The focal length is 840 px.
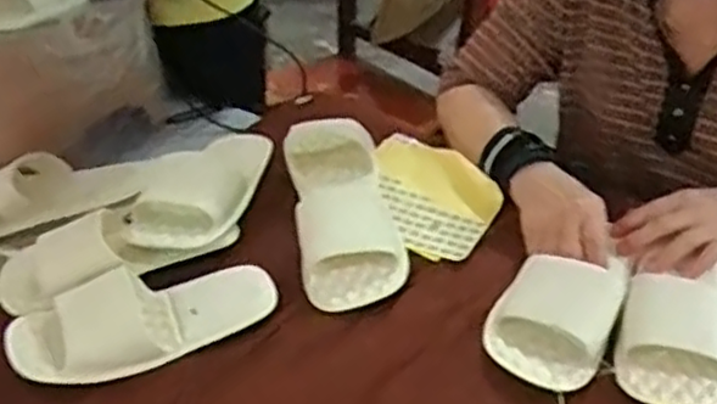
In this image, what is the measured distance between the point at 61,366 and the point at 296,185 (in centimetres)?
33.9

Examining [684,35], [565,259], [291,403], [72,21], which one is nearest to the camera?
[291,403]

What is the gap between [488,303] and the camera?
77.2cm

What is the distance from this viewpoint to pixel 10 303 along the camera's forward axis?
0.796 meters

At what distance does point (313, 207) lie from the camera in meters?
0.873

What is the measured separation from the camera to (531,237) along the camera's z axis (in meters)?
0.799

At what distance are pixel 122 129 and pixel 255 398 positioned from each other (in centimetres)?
59.5

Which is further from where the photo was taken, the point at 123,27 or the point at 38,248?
the point at 123,27

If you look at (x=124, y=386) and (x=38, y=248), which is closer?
(x=124, y=386)

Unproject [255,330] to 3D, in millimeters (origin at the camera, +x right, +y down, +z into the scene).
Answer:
(-94, 117, 760)

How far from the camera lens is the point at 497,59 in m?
0.973

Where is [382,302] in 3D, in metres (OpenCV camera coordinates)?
(0.023, 0.095, 0.788)

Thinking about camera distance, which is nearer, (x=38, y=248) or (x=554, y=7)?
(x=38, y=248)

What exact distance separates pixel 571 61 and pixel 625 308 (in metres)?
0.335

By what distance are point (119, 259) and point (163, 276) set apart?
0.046 m

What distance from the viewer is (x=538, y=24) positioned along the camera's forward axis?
94.5 centimetres

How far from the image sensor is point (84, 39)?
1.025m

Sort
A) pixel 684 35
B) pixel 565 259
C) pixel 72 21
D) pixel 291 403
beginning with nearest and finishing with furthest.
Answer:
pixel 291 403 < pixel 565 259 < pixel 684 35 < pixel 72 21

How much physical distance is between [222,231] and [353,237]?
132 mm

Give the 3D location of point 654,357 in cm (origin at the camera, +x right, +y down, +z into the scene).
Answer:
(25.0, 13.1, 70.9)

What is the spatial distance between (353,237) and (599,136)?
34.0cm

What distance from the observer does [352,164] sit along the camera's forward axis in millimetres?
953

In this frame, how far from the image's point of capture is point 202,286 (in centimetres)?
80.0
